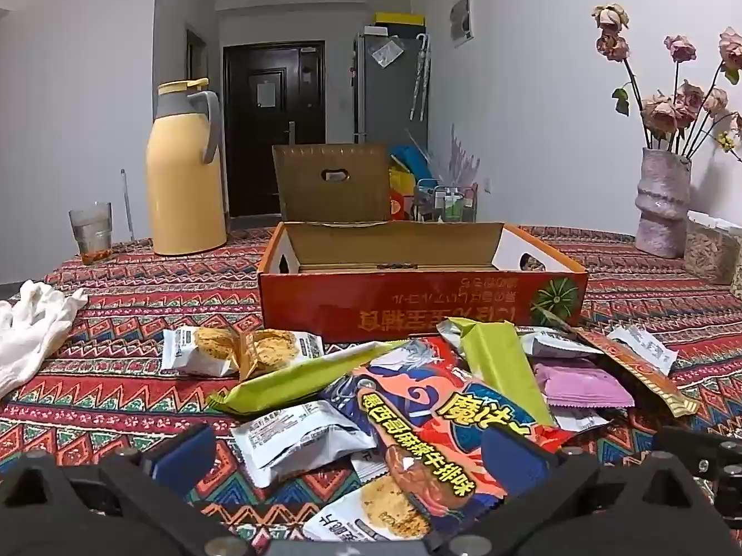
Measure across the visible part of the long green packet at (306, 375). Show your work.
Real size ≈ 2.3 cm
Edges: (301, 361), (313, 393)
Size in pixels = √((313 - 301)² + (393 - 361)²) = 34 px
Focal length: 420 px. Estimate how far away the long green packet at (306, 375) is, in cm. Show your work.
Distance from the camera = focal length · real size / size in pixels = 420 · 2.3 / 34 = 28.4 cm
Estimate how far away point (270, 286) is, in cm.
35.8
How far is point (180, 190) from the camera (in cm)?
63.6
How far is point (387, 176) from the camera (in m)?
1.356
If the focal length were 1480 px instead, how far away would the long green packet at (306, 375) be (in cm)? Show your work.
Distance from the camera = focal length · real size / size in pixels = 1480 · 2.3 / 34 = 100.1 cm
